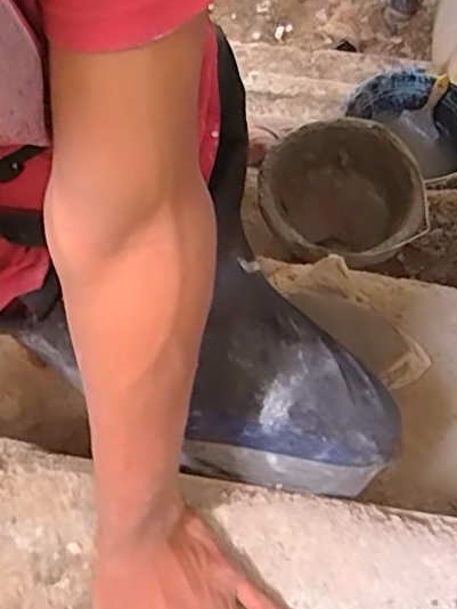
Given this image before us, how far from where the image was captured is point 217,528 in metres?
0.533

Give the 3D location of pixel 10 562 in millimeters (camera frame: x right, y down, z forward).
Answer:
(-162, 192, 538)

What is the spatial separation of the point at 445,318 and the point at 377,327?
0.294 ft

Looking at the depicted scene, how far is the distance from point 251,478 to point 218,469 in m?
0.033

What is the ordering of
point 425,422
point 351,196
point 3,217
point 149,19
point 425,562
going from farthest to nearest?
1. point 351,196
2. point 425,422
3. point 425,562
4. point 3,217
5. point 149,19

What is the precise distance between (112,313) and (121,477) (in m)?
0.132

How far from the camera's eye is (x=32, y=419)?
799 millimetres

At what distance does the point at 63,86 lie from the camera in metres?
0.285

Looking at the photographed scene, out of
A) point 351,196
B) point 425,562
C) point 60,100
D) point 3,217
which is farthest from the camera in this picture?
point 351,196

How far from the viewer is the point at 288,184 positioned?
1.062 metres

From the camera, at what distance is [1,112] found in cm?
27.9

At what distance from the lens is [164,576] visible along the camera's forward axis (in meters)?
0.481

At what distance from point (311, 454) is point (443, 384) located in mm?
314

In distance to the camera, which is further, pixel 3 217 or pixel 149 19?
pixel 3 217

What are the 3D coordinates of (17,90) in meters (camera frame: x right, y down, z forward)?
(-0.089, -0.092, 0.275)

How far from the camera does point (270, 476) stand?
1.820ft

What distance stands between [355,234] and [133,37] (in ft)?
2.872

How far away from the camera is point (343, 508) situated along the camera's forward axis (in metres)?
0.534

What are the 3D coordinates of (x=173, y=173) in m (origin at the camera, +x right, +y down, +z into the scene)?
(-0.026, -0.064, 0.309)

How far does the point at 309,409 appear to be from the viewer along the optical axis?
0.532 m

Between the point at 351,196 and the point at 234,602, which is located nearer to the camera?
the point at 234,602

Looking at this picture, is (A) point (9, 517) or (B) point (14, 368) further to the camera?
(B) point (14, 368)

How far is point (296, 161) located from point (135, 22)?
0.820 m
